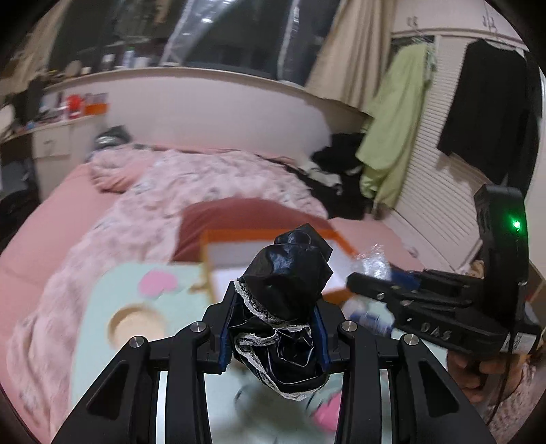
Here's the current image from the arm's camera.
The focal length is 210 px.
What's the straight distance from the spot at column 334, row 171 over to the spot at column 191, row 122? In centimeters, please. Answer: 98
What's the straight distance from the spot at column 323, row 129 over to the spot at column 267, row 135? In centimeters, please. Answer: 40
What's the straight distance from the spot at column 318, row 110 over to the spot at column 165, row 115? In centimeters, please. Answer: 101
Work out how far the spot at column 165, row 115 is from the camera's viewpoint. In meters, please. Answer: 1.05
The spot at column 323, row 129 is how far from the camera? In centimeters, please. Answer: 132
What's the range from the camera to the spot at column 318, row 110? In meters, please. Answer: 1.23
